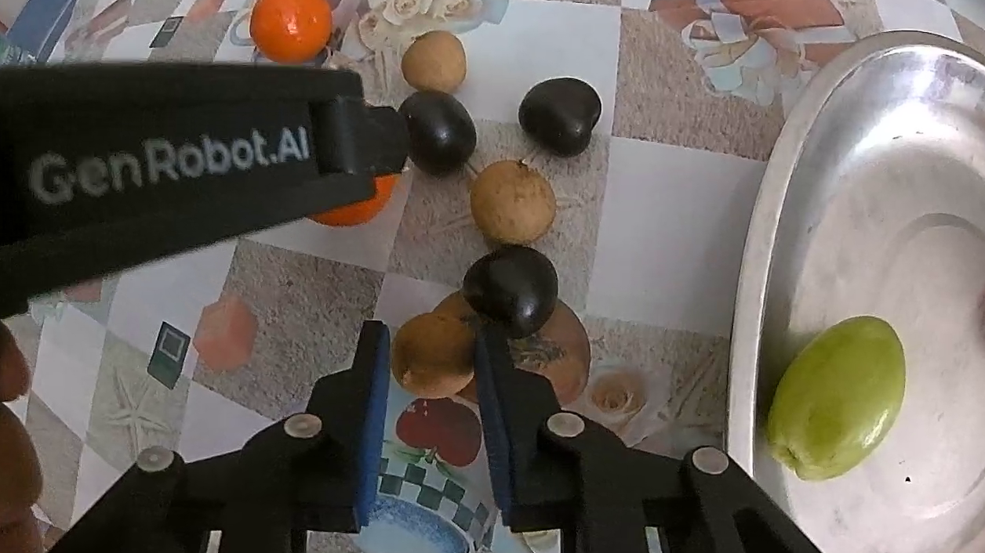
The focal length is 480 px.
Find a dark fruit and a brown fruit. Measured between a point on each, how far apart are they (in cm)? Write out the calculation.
Dark fruit: pixel (561, 110), depth ≈ 14.4 cm
Brown fruit: pixel (513, 198), depth ≈ 13.6 cm
Gap across the image ≈ 3.3 cm
Depth gap = 14.4 − 13.6 = 0.8 cm
Distance = √(gap across the image² + depth gap²) = √(3.3² + 0.8²) = 3.4 cm
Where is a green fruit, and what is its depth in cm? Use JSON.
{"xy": [809, 439], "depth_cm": 8.0}
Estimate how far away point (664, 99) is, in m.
0.153
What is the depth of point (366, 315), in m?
0.158
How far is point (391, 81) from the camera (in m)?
0.190
